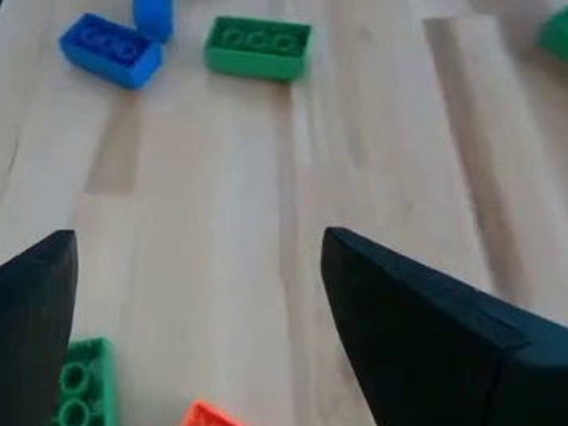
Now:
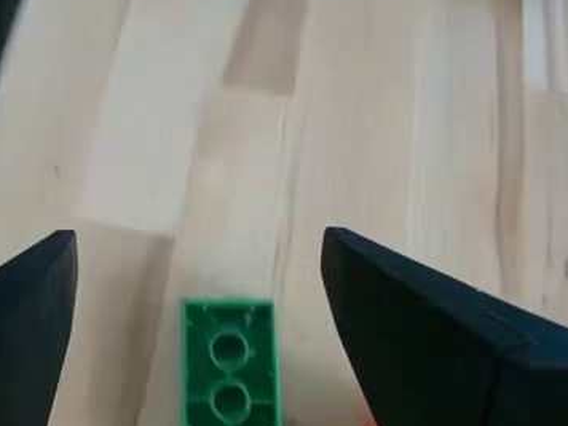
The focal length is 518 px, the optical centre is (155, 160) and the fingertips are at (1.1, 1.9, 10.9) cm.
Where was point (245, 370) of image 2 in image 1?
[84, 392]
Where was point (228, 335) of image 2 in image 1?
[74, 367]
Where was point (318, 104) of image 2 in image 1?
[153, 198]
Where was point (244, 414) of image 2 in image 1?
[83, 424]
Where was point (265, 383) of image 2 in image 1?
[98, 402]
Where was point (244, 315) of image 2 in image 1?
[85, 351]
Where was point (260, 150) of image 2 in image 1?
[111, 236]
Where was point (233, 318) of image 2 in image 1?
[78, 354]
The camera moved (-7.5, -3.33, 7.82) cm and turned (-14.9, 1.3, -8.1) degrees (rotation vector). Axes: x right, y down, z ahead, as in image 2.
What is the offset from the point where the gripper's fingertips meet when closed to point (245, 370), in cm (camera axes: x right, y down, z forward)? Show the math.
Same point in image 1: (84, 392)
Lens distortion: small
Corrected for the turn = (84, 392) rotated by (14.9, -1.3, 8.1) degrees = (57, 233)
Disparity in x = 57 - 245 = -188 px
Pixels from centre = 57 - 155 = -98 px
Depth = (focal length * move right - pixels from centre * move ahead) / disparity = (518 * (-7.5) - (-98) * 7.82) / (-188) = (-3885 - (-766.36)) / (-188) = -3118.64 / (-188) = 16.6 cm
Right of the camera = (x - centre x) * depth / focal length = (245 - 155) * 16.6 / 518 = 2.9 cm
Down from the camera = (y - centre y) * depth / focal length = (370 - 160) * 16.6 / 518 = 6.7 cm
Offset = (right, down, depth) - fingertips = (2.9, 6.7, 16.6) - (1.1, 1.9, 10.9) = (1.8, 4.8, 5.7) cm
Between the fingers? no
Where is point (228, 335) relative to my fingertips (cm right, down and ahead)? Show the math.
Same point in image 1: (74, 367)
Lens distortion: small
Corrected for the turn = (74, 367) rotated by (14.9, -1.3, 8.1) degrees = (50, 210)
Disparity in x = 50 - 228 = -178 px
Pixels from centre = 50 - 155 = -105 px
Depth = (focal length * move right - pixels from centre * move ahead) / disparity = (518 * (-7.5) - (-105) * 7.82) / (-178) = (-3885 - (-821.1)) / (-178) = -3063.9 / (-178) = 17.2 cm
Right of the camera = (x - centre x) * depth / focal length = (228 - 155) * 17.2 / 518 = 2.4 cm
Down from the camera = (y - centre y) * depth / focal length = (335 - 160) * 17.2 / 518 = 5.8 cm
Offset = (right, down, depth) - fingertips = (2.4, 5.8, 17.2) - (1.1, 1.9, 10.9) = (1.3, 3.9, 6.3) cm
Between the fingers? no
